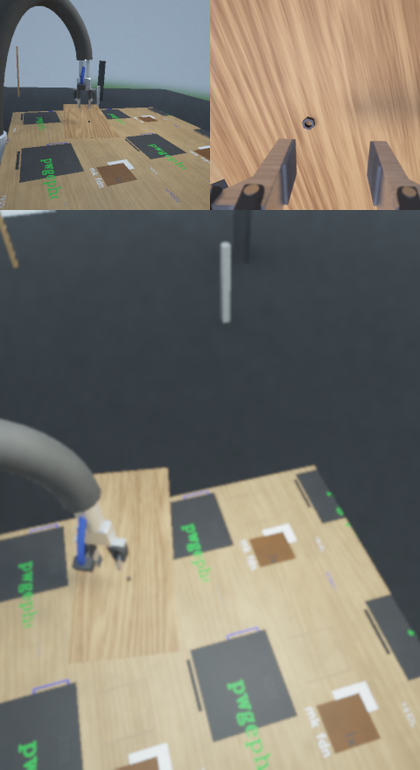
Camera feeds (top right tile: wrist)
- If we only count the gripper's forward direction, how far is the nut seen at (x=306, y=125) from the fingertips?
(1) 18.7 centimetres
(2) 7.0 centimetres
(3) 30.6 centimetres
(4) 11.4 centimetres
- (2)
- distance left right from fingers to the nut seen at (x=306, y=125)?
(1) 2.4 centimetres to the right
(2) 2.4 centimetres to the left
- (2)
